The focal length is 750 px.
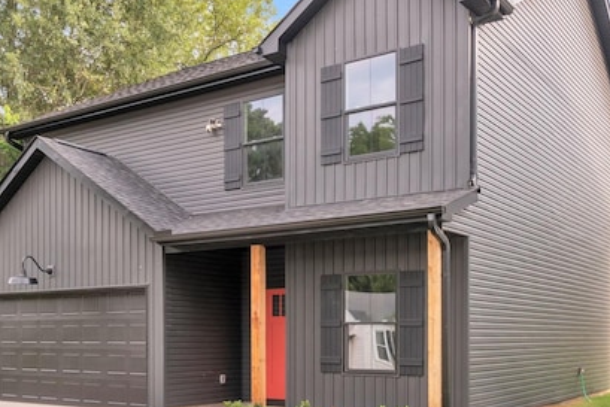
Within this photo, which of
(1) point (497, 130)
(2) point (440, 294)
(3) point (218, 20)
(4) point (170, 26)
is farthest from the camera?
(3) point (218, 20)

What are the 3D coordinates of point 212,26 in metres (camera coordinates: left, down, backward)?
(3.83, -7.34, -31.09)

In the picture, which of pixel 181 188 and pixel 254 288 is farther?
pixel 181 188

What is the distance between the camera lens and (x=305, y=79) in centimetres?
1163

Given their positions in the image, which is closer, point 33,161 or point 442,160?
point 442,160

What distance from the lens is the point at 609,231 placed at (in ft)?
54.9

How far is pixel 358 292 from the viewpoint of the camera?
10.8 m

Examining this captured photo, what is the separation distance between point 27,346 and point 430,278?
8251 millimetres

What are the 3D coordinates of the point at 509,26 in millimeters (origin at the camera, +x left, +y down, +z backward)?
(-3121, -2718, -11778)

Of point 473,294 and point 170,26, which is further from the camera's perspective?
point 170,26

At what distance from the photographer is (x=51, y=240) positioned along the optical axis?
13266 mm

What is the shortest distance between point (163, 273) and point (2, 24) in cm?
1166

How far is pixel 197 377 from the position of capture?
12381mm

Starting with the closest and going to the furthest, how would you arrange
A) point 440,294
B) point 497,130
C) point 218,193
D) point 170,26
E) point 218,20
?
point 440,294, point 497,130, point 218,193, point 170,26, point 218,20

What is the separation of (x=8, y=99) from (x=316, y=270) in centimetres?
1284

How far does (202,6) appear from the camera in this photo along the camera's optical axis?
99.1 ft

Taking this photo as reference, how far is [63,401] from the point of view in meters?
13.1

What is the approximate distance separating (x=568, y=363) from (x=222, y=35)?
21.5m

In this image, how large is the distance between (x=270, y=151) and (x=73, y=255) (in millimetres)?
3906

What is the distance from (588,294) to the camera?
1527 centimetres

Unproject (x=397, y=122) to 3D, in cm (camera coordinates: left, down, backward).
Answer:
(-130, -114, -1076)

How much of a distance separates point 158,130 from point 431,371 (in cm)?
745

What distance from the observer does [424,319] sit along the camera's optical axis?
1007 cm
